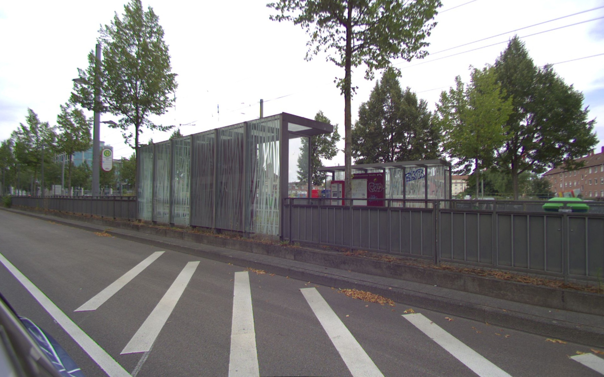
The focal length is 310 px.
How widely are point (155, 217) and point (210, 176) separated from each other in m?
3.22

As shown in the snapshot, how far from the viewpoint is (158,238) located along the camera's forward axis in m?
9.28

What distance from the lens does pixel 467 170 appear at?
2542cm

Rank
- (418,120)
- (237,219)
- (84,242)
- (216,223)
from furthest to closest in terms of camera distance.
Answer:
1. (418,120)
2. (84,242)
3. (216,223)
4. (237,219)

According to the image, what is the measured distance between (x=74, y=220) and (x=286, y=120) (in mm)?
14599

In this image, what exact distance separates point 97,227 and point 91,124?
30.6 ft

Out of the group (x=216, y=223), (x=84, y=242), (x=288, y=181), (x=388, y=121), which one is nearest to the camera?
(x=288, y=181)

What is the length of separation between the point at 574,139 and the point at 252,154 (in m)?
23.5

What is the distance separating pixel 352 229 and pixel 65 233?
11894 mm

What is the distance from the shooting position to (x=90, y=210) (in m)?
14.6

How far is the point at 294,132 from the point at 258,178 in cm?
137

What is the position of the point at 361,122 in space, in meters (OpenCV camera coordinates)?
(6.06, -5.96, 29.46)

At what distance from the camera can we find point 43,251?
8.28 metres

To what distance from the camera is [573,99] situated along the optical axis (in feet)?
65.8

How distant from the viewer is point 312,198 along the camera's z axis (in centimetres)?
596

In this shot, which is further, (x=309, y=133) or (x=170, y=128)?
(x=170, y=128)

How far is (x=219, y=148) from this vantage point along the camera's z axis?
26.8ft

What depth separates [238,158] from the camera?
7714 mm

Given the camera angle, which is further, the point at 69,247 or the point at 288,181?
the point at 69,247

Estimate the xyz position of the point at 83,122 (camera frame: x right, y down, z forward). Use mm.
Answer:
(-12697, -3742, 18611)

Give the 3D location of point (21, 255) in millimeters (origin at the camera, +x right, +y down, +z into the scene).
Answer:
(-6762, 1617, 7690)

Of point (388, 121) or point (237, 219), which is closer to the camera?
point (237, 219)

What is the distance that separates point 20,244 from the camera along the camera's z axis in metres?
9.29
